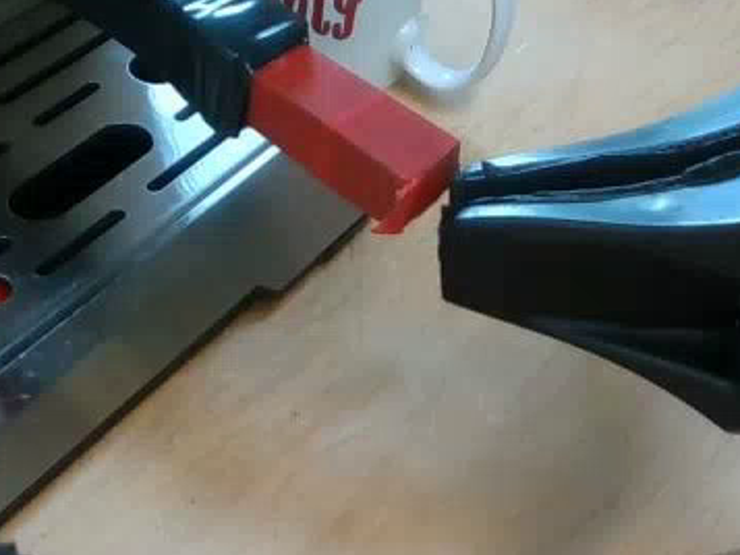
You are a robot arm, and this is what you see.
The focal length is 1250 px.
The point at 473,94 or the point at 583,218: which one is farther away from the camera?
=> the point at 473,94
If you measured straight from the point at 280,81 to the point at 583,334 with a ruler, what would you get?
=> around 8.9 centimeters
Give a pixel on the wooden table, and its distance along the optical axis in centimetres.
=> 392,477, 40.3 centimeters
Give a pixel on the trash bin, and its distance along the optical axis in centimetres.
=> not in the image
